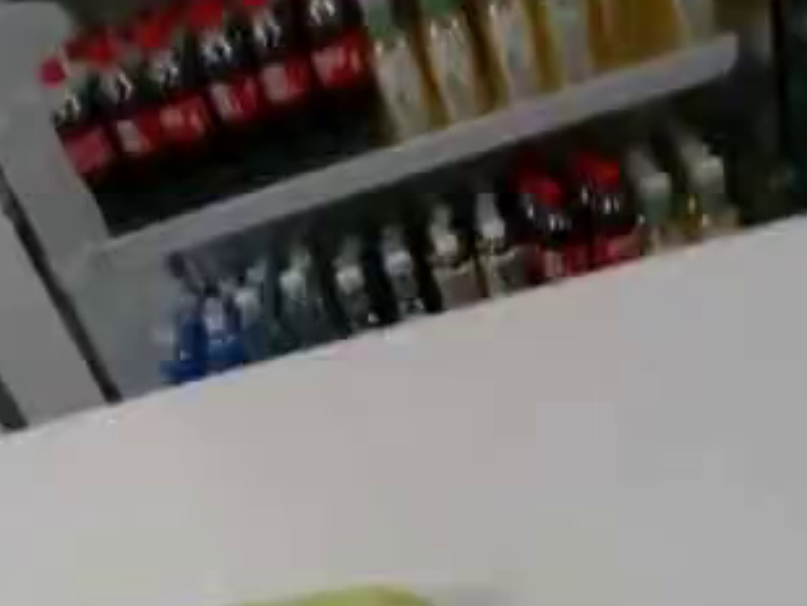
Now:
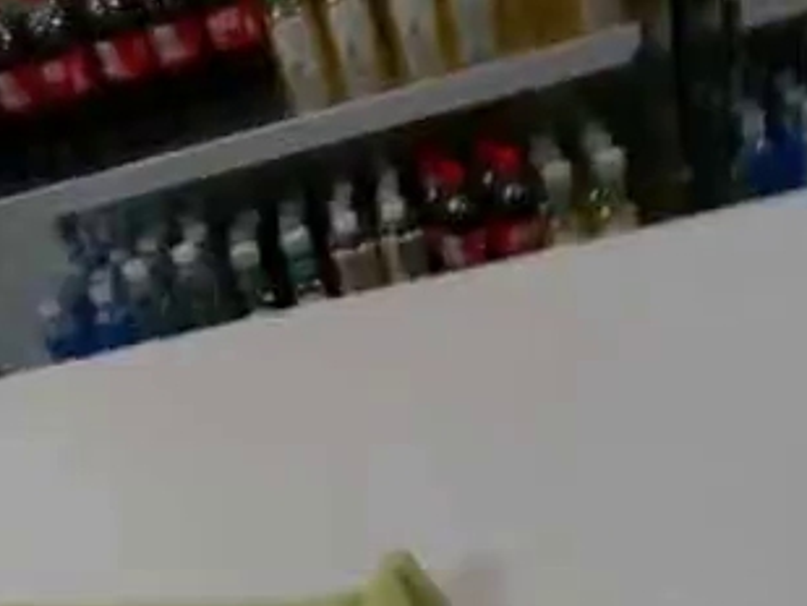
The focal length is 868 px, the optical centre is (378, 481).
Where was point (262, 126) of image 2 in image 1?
[366, 155]
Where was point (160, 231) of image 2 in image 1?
[268, 260]
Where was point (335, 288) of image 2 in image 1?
[436, 305]
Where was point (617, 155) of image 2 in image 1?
[716, 163]
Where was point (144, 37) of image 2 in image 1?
[256, 78]
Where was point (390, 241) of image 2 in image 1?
[489, 259]
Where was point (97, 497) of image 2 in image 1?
[284, 484]
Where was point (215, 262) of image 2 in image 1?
[320, 287]
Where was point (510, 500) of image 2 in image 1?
[683, 468]
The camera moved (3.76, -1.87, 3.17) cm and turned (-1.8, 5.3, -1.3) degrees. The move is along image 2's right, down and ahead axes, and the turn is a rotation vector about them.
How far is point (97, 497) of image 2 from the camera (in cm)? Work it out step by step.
Match in image 1: (284, 484)
Lens distortion: small
With the camera's turn undone = (284, 484) rotated by (1.8, -5.3, 1.3) degrees = (202, 453)
Parallax in x = 202 - 97 = 105 px
Pixels from centre = 202 - 378 = -176 px
Depth = (focal length * move right - pixels from centre * move ahead) / parallax = (868 * 3.76 - (-176) * 3.17) / 105 = (3263.68 - (-557.92)) / 105 = 3821.6 / 105 = 36.4 cm
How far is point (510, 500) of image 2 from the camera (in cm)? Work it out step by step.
Match in image 1: (683, 468)
Lens distortion: small
With the camera's turn undone = (683, 468) rotated by (1.8, -5.3, 1.3) degrees = (596, 447)
Parallax in x = 596 - 510 = 86 px
Pixels from centre = 596 - 378 = 218 px
Depth = (focal length * move right - pixels from centre * move ahead) / parallax = (868 * 3.76 - 218 * 3.17) / 86 = (3263.68 - 691.06) / 86 = 2572.62 / 86 = 29.9 cm
